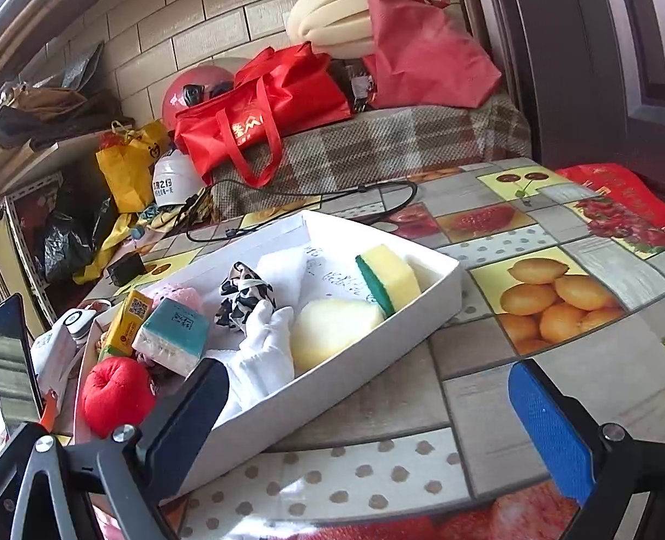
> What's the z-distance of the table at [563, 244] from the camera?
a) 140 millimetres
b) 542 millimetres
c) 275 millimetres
c)
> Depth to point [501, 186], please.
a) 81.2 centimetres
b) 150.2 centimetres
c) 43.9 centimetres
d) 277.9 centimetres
c)
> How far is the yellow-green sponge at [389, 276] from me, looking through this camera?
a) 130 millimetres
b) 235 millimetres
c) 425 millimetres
b)
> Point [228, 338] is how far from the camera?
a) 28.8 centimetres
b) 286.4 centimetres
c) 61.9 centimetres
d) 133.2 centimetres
a)
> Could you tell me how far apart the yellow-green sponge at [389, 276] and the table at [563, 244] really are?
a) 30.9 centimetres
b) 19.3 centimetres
b)
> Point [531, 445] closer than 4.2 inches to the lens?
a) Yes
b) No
b)
